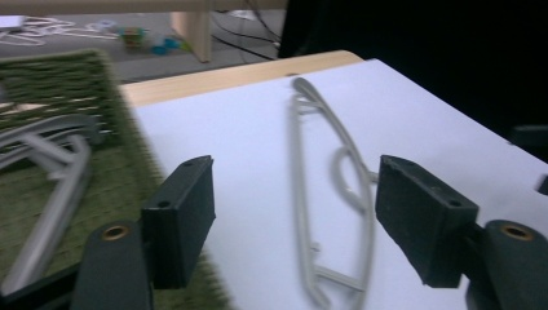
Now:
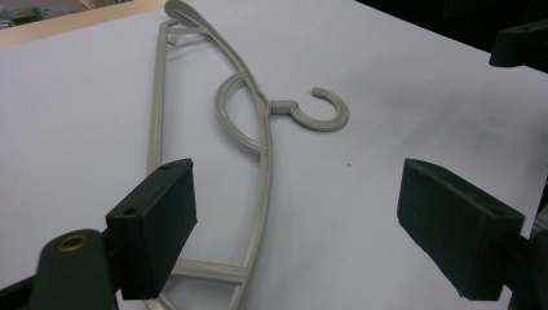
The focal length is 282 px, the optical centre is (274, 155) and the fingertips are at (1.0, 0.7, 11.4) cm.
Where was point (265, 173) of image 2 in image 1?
[368, 221]
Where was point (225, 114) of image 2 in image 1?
[339, 174]
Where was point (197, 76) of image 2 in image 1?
[316, 141]
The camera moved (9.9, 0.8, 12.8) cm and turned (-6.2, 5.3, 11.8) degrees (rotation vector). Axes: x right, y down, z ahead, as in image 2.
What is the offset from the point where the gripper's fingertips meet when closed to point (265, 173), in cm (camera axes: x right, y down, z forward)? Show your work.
Match in image 1: (368, 221)
Lens distortion: small
With the camera's turn undone = (368, 221) rotated by (6.2, -5.3, -11.8) degrees = (347, 171)
Shift in x = 347 - 265 = 82 px
Pixels from centre = 347 - 274 = 73 px
Depth = (focal length * move right - pixels from centre * move ahead) / shift = (282 * 9.9 - 73 * 12.8) / 82 = (2791.8 - 934.4) / 82 = 1857.4 / 82 = 22.7 cm
Right of the camera = (x - centre x) * depth / focal length = (265 - 274) * 22.7 / 282 = -0.7 cm
Down from the camera = (y - centre y) * depth / focal length = (173 - 155) * 22.7 / 282 = 1.4 cm
From the fingertips = (right, down, depth) - fingertips = (-0.7, 1.4, 22.7) - (1.0, 0.7, 11.4) = (-1.7, 0.7, 11.3) cm
If I closed now, would that point be between the fingertips? no
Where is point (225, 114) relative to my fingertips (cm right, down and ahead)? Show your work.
Match in image 1: (339, 174)
Lens distortion: small
With the camera's turn undone = (339, 174) rotated by (6.2, -5.3, -11.8) degrees = (312, 133)
Shift in x = 312 - 225 = 87 px
Pixels from centre = 312 - 274 = 38 px
Depth = (focal length * move right - pixels from centre * move ahead) / shift = (282 * 9.9 - 38 * 12.8) / 87 = (2791.8 - 486.4) / 87 = 2305.4 / 87 = 26.5 cm
Right of the camera = (x - centre x) * depth / focal length = (225 - 274) * 26.5 / 282 = -4.6 cm
Down from the camera = (y - centre y) * depth / focal length = (114 - 155) * 26.5 / 282 = -3.9 cm
From the fingertips = (right, down, depth) - fingertips = (-4.6, -3.9, 26.5) - (1.0, 0.7, 11.4) = (-5.6, -4.6, 15.1) cm
If I closed now, would that point be between the fingertips? no
